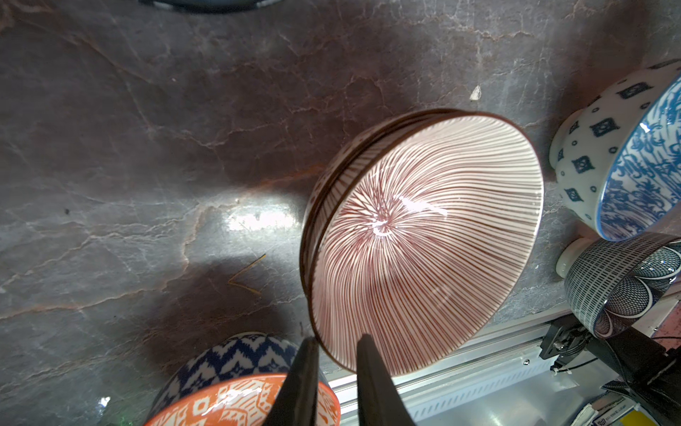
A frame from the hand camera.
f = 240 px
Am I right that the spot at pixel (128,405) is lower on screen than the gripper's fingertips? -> yes
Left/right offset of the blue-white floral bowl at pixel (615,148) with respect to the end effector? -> right by 16.1 cm
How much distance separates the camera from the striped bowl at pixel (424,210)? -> ~13.9 cm
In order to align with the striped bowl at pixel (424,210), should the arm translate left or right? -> right
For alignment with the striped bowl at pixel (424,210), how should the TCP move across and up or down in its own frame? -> right by 5.0 cm, up by 2.6 cm
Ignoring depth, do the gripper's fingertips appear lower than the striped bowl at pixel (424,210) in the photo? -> yes
